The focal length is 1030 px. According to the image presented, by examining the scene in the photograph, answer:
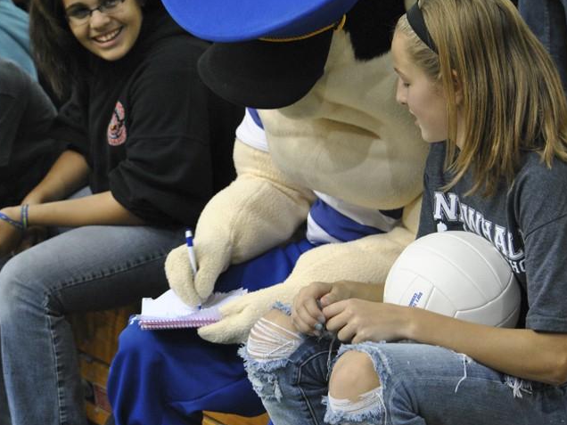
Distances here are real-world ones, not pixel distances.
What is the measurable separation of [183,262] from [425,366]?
66cm

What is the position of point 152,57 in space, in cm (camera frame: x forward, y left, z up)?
(236, 30, 35)

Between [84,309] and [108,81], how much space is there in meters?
0.55

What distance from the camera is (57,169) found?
2733 mm

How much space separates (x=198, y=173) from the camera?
2.30 meters

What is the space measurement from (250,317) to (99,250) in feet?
1.89

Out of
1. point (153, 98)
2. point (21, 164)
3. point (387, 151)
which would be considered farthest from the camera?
point (21, 164)

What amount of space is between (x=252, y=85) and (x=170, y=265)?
1.58 ft

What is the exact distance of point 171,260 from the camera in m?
2.04

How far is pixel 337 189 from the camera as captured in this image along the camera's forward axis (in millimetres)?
1892

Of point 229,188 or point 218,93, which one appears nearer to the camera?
point 218,93

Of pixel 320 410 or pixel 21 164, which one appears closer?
pixel 320 410

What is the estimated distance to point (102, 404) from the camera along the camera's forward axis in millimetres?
2748

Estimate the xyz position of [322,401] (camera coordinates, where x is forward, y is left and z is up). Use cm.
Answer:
(163, -6, -30)

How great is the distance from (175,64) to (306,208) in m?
0.48

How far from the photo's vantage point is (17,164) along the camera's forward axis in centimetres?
279

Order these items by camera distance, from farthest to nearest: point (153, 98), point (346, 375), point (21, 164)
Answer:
point (21, 164) > point (153, 98) > point (346, 375)

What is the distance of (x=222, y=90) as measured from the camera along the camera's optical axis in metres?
1.73

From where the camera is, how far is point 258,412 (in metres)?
2.04

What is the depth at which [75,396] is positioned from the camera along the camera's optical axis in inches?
93.5

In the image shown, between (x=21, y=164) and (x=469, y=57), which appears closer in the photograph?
(x=469, y=57)

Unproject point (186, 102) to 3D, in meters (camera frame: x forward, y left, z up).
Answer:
(2.29, 0.21, 0.25)

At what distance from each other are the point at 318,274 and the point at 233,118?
0.59 m
